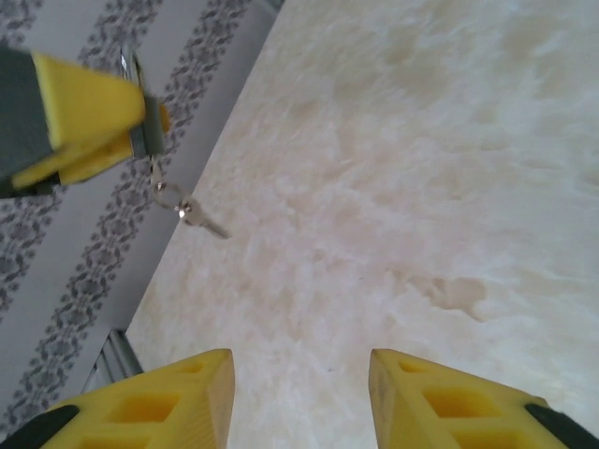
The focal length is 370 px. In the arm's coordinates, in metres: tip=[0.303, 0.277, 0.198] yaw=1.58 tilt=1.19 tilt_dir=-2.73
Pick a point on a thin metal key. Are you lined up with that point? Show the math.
Thin metal key: at (190, 210)
Spot straight below the gripper: (532, 417)
Error right in the image ≈ -0.089 m
Error up in the image ≈ 0.097 m
Image right, in the arm's axes = (cos(yaw), sin(yaw)) = (cos(1.58), sin(1.58)) = (-0.009, 1.000)
Image up, in the arm's axes = (-sin(yaw), cos(yaw)) = (-1.000, -0.009)
Move = error right × image right + error up × image up = -0.089 × (-0.009, 1.000) + 0.097 × (-1.000, -0.009) = (-0.096, -0.090) m
Goal = tip + move = (0.303, 0.277) + (-0.096, -0.090) = (0.207, 0.187) m
Distance to move = √((-0.096)² + (-0.090)²) = 0.132 m
Lined up (within 0.02 m)? 0.132 ≥ 0.02, so no
